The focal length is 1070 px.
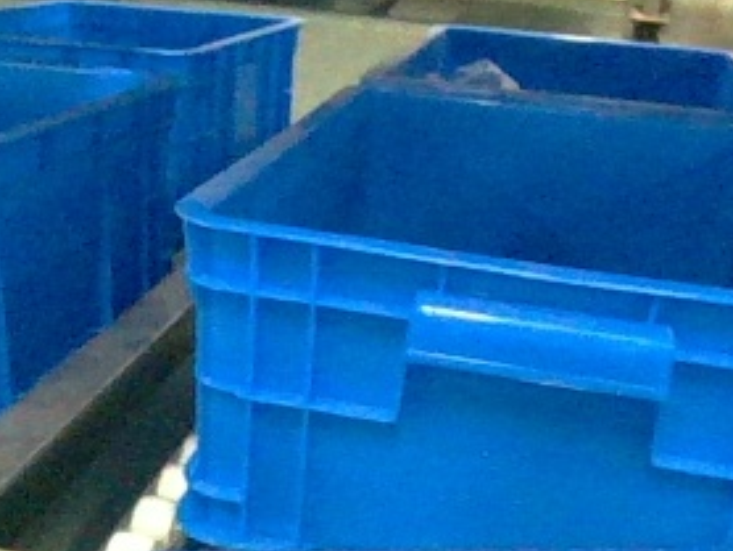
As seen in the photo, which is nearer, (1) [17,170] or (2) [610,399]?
(2) [610,399]

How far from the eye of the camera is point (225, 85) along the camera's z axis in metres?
1.044

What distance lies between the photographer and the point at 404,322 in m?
0.436

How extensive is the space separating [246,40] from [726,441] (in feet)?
2.568

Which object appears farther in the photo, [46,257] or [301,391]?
[46,257]

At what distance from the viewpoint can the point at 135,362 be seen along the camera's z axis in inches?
25.53

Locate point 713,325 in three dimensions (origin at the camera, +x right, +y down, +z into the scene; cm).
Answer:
(13.2, 2.0, 41.0)

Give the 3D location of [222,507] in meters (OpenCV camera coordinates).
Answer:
(-0.067, 0.109, 0.487)

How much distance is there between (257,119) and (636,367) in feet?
2.701

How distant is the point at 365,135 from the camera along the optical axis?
0.828 m

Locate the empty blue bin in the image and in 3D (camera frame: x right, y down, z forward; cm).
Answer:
[562, 320], at (7.6, 1.8, 41.4)

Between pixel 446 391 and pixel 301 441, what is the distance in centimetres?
6.9

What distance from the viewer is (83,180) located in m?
0.677

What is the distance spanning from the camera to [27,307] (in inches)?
24.26

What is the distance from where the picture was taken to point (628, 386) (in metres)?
0.412

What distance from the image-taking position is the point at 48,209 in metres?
0.633

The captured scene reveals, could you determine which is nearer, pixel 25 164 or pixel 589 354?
pixel 589 354

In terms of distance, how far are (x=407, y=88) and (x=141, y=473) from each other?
0.389 meters
